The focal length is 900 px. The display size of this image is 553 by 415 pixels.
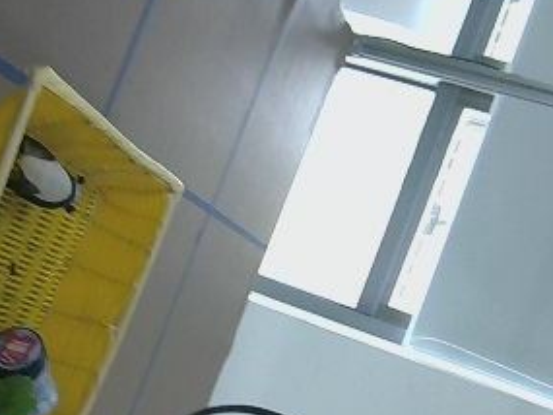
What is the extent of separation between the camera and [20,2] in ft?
2.051

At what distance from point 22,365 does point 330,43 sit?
0.907 metres

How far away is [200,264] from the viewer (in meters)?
1.188

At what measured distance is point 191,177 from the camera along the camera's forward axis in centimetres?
105.7

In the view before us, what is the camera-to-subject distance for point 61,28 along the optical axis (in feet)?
2.252

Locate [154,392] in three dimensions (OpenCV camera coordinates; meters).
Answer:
(-0.162, 0.246, 1.177)

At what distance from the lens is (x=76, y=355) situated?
80.1 centimetres

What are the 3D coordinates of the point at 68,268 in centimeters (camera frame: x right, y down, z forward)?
(-18.8, 5.5, 80.0)

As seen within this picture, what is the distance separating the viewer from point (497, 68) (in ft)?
5.429

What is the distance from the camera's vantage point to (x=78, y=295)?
802 mm

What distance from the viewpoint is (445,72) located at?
1.565m

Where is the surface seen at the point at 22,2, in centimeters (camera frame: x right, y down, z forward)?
(-17.8, -14.4, 62.5)

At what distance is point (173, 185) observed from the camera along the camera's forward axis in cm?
80.3

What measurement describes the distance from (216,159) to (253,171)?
167 mm
